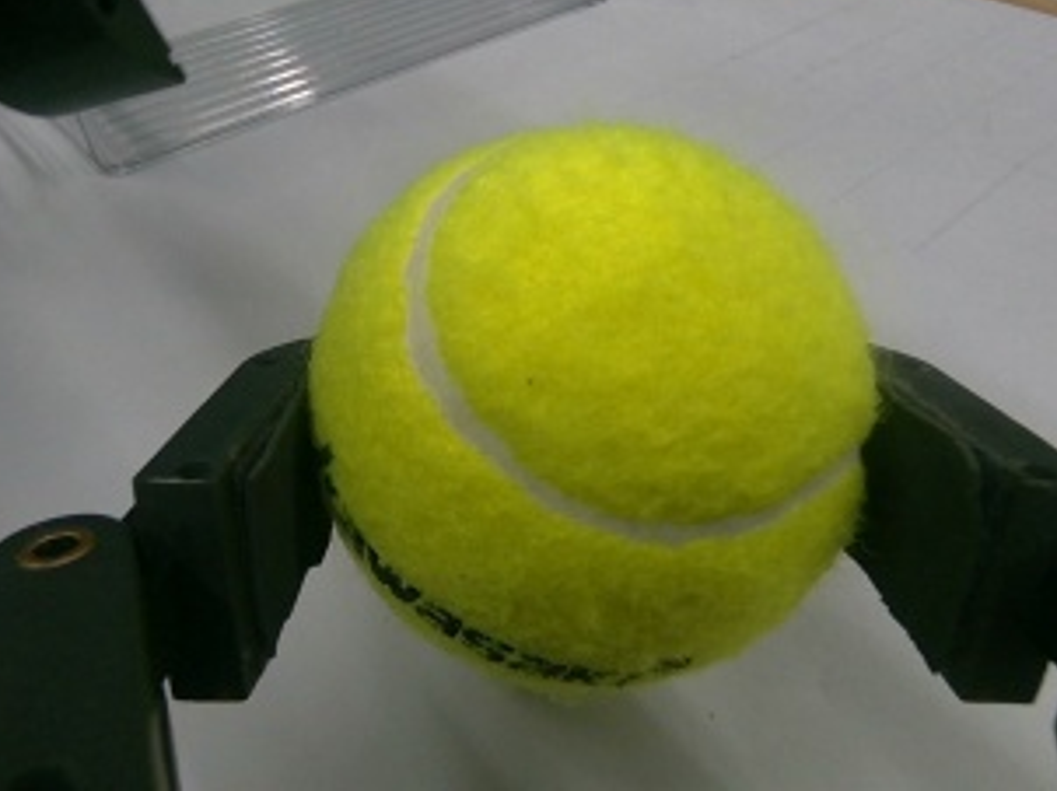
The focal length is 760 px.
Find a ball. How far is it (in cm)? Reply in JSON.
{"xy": [600, 355], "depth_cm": 5.6}
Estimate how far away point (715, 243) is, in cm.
5.9
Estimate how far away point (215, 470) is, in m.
0.06
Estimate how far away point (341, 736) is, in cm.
12.5
